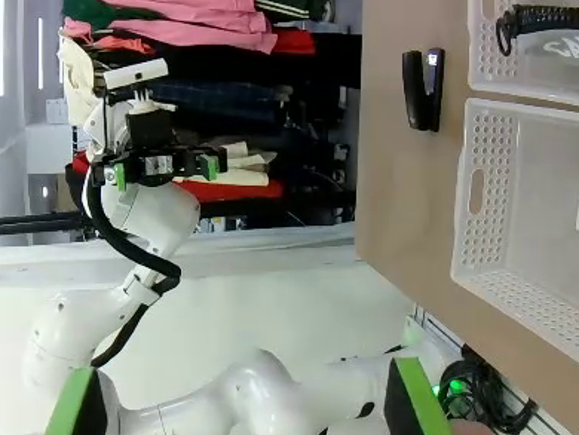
[request] Can you tell if point (61, 224) is closer to the camera than point (24, 297)? Write 1 for yes and 0 for no.
[reply] 0
[request] Of point (460, 165) and point (361, 223), is the latter farther from the camera? Write 1 for yes and 0 for no.
[reply] 1
[request] From where this photo was taken, how far away is point (253, 94)?
[reply] 6.4 ft.
[request] Distance of point (460, 165) relative to point (351, 159)?
[reply] 8.7 ft.
[request] From where this photo was taken, how far away is point (229, 272)?
[reply] 6.5 ft.
[request] Need depth of point (351, 159) from the camera.
[reply] 10.6 ft.
[request] How far is point (61, 224) away from point (253, 94)?
[reply] 3.0 ft.
